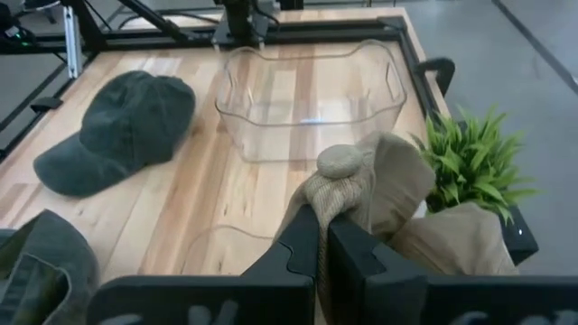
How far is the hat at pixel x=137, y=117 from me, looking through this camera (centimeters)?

Approx. 42.6 cm.

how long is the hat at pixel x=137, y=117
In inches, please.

Approx. 9.6 in.

